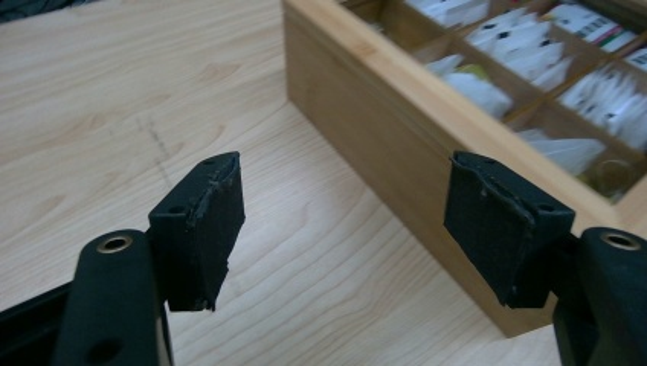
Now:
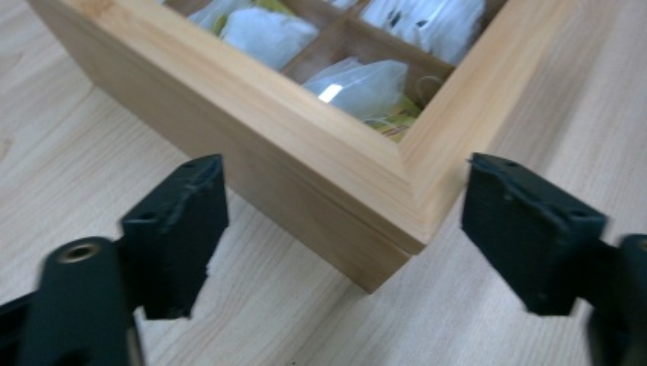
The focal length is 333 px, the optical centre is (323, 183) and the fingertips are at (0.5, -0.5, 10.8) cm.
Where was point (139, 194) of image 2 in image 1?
[314, 193]
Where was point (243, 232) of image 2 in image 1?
[397, 249]
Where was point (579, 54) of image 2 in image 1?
out of view
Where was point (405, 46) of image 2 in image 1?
[598, 131]
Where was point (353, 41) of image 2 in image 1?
[542, 117]
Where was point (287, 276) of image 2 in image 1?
[432, 298]
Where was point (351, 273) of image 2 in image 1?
[493, 314]
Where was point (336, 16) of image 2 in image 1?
[536, 94]
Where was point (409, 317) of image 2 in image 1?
out of view
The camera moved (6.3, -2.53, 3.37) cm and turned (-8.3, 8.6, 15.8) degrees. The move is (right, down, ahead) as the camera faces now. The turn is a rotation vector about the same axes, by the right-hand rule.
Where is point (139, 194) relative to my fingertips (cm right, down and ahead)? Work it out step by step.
Same point in image 1: (314, 193)
Lens distortion: small
Corrected for the turn = (314, 193) rotated by (8.3, -8.6, -15.8) degrees = (260, 154)
Shift in x = 260 - 139 = 121 px
Pixels from centre = 260 - 323 = -63 px
Depth = (focal length * move right - pixels from centre * move ahead) / shift = (333 * 6.3 - (-63) * 3.37) / 121 = (2097.9 - (-212.31)) / 121 = 2310.21 / 121 = 19.1 cm
Right of the camera = (x - centre x) * depth / focal length = (139 - 323) * 19.1 / 333 = -10.6 cm
Down from the camera = (y - centre y) * depth / focal length = (194 - 183) * 19.1 / 333 = 0.6 cm
Offset = (right, down, depth) - fingertips = (-10.6, 0.6, 19.1) - (0.5, -0.5, 10.8) = (-11.1, 1.1, 8.3) cm
Between the fingers? no
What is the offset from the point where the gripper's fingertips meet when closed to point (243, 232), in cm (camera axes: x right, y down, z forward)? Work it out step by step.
Same point in image 1: (397, 249)
Lens distortion: small
Corrected for the turn = (397, 249) rotated by (8.3, -8.6, -15.8) degrees = (354, 185)
Shift in x = 354 - 243 = 111 px
Pixels from centre = 354 - 323 = 31 px
Depth = (focal length * move right - pixels from centre * move ahead) / shift = (333 * 6.3 - 31 * 3.37) / 111 = (2097.9 - 104.47) / 111 = 1993.43 / 111 = 18.0 cm
Right of the camera = (x - centre x) * depth / focal length = (243 - 323) * 18.0 / 333 = -4.3 cm
Down from the camera = (y - centre y) * depth / focal length = (232 - 183) * 18.0 / 333 = 2.6 cm
Offset = (right, down, depth) - fingertips = (-4.3, 2.6, 18.0) - (0.5, -0.5, 10.8) = (-4.8, 3.1, 7.2) cm
Between the fingers? no
